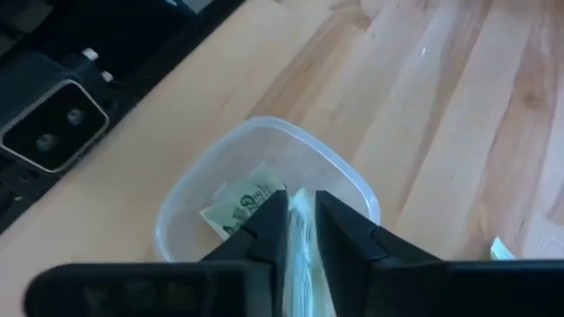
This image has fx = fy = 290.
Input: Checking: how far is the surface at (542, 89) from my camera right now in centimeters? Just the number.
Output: 25.7
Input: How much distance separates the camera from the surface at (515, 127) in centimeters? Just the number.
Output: 23.6
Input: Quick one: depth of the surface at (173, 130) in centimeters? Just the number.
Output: 18.9
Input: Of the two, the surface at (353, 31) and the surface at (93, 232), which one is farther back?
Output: surface at (353, 31)
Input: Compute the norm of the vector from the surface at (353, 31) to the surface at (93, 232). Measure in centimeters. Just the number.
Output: 24.2
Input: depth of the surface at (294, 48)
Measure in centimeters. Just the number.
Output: 23.0
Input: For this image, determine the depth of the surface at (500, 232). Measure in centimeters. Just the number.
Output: 19.9
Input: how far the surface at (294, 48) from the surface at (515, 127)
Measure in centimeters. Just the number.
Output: 19.3
